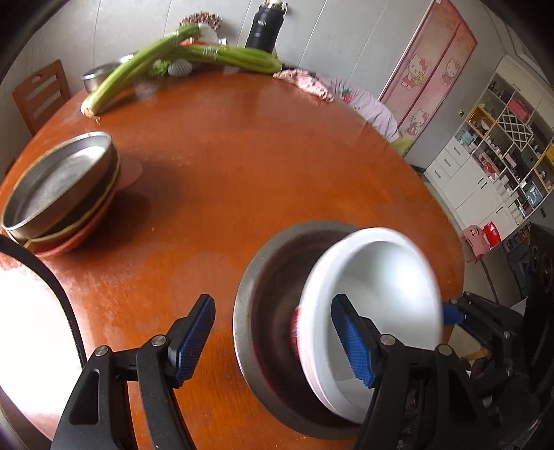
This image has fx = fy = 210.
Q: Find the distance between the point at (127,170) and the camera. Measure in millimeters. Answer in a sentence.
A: The distance between the lens and the point at (127,170) is 149mm.
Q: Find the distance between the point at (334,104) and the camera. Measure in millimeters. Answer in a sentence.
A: The distance between the lens and the point at (334,104) is 498mm.
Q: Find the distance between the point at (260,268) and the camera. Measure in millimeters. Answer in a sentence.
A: The distance between the lens and the point at (260,268) is 118mm.
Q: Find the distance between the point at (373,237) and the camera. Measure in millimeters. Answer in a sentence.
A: The distance between the lens and the point at (373,237) is 115mm.
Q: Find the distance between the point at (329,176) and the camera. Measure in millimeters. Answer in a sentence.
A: The distance between the lens and the point at (329,176) is 268mm.
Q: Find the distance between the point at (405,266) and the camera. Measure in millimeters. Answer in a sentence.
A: The distance between the lens and the point at (405,266) is 122mm.
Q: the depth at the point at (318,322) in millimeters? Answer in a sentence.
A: The camera sees the point at (318,322) at a depth of 84mm.
